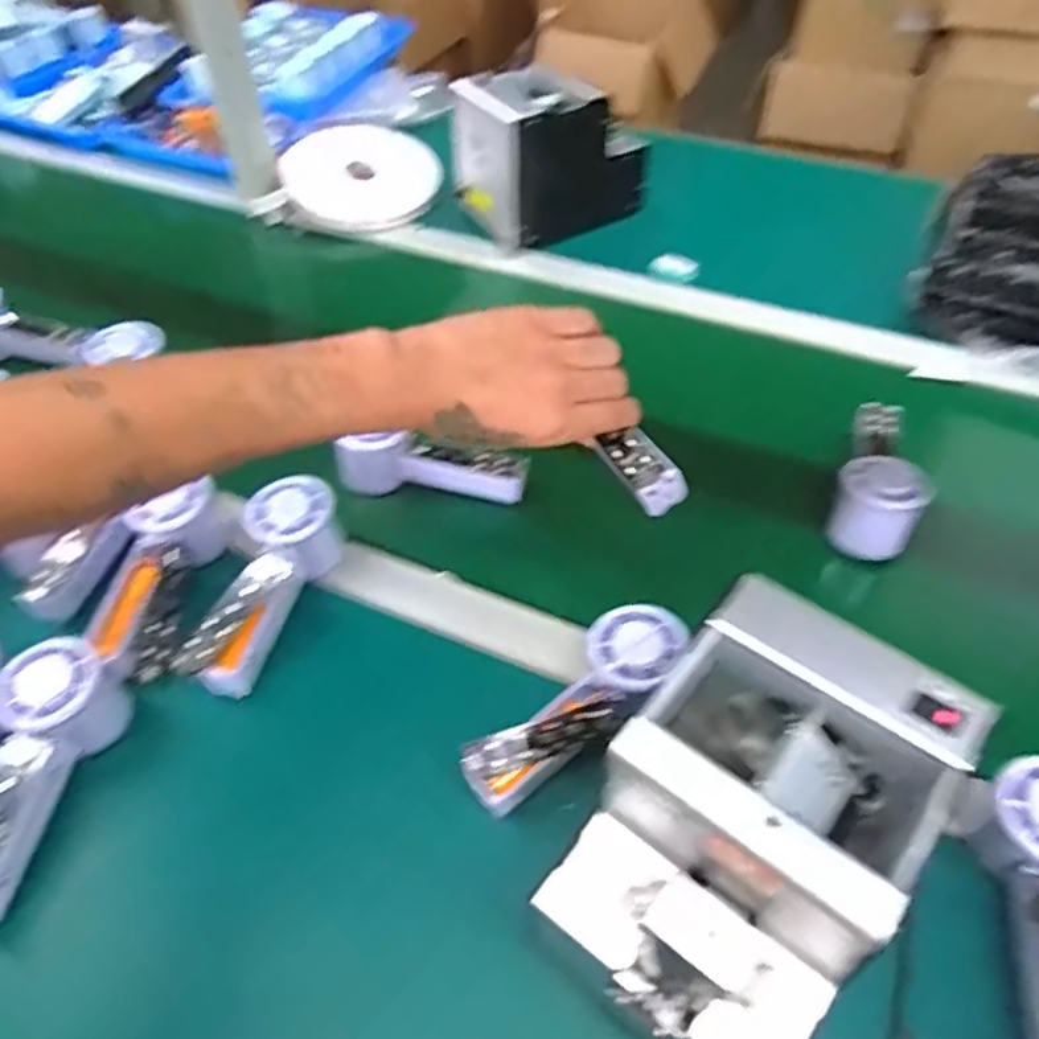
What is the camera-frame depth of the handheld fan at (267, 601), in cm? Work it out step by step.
Opposite edges: (317, 476), (220, 697)
Real span parallel to the image plane ≈ 16.5 cm
Apparent span = √((317 − 220)² + (697 − 476)²) = 241 px
Focal length ≈ 800 px
Distance = focal length × real span / apparent span = 800 × 16.5 / 241 = 54.8 cm
